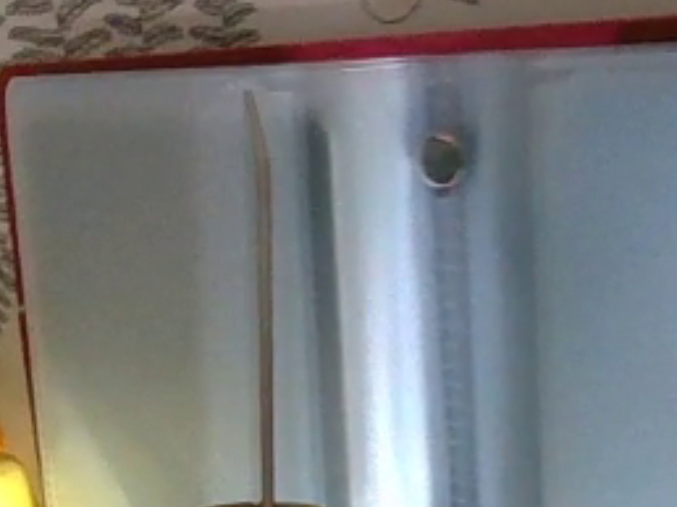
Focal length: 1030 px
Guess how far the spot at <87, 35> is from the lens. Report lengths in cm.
15.8cm
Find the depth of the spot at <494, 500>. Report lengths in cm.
12.8cm
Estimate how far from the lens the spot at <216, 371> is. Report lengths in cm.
14.9cm
